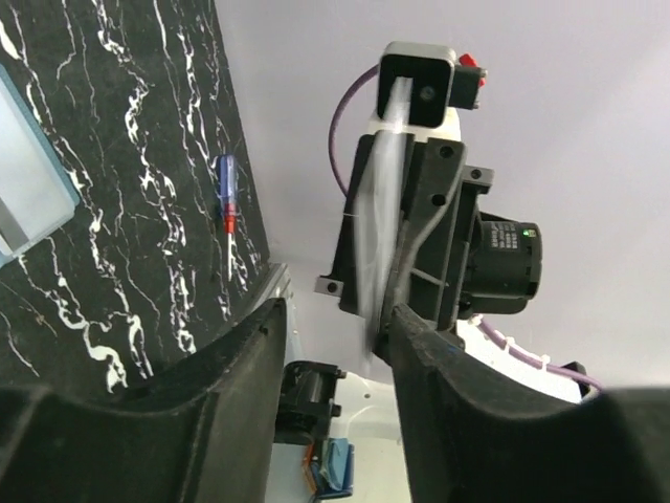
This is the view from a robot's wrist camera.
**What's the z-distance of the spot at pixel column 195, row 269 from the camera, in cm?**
52.1 cm

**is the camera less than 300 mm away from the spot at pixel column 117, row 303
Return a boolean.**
false

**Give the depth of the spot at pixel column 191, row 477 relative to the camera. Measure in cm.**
5.9 cm

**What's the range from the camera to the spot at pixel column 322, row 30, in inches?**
23.9 in

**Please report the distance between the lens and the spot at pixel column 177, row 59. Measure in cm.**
50.2 cm

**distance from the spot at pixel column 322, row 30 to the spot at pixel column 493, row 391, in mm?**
623 mm

